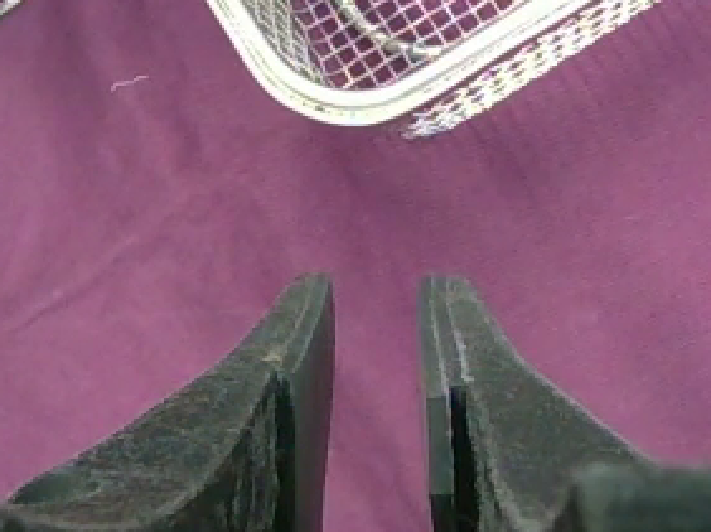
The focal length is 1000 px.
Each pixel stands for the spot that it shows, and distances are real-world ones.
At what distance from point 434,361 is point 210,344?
165 millimetres

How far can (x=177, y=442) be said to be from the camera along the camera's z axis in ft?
0.290

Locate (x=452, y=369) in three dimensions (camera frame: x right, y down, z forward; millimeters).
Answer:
(10, 11, 105)

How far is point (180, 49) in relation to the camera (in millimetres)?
273

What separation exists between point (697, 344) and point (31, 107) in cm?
19.1

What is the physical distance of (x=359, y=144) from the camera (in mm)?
260

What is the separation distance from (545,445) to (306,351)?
37mm

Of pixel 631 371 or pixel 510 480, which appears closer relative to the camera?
pixel 510 480

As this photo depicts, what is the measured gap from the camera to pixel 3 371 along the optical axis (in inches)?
11.07

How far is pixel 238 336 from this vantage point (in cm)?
26.5

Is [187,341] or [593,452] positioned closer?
[593,452]

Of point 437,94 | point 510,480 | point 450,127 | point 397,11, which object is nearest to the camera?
point 510,480

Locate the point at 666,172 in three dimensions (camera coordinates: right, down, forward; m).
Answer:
(0.078, -0.023, 0.242)

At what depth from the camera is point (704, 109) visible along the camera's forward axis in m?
0.240

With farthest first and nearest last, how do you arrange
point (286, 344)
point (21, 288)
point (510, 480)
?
point (21, 288) → point (286, 344) → point (510, 480)

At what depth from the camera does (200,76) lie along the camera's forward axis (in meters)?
0.271

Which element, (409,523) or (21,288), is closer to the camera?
(409,523)

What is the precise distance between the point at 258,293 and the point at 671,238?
107 mm

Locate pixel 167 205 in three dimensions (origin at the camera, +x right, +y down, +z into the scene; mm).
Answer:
(-50, -17, 271)

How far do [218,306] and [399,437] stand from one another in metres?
0.059

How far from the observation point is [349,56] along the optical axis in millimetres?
263

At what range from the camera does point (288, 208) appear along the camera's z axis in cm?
26.3

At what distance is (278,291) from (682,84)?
4.57 inches
